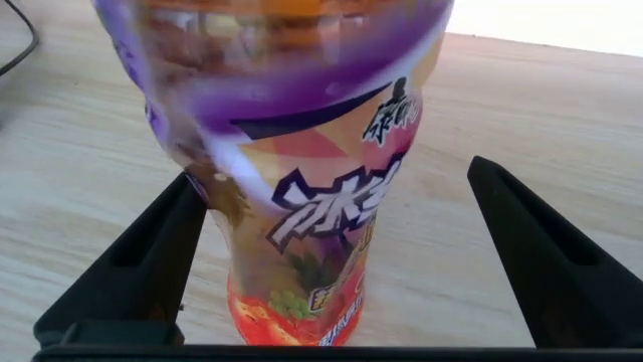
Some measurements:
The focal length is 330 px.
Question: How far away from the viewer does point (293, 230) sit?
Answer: Roughly 0.078 metres.

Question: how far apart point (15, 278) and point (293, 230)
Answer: roughly 0.205 metres

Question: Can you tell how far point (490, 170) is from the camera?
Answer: That's 0.110 metres.

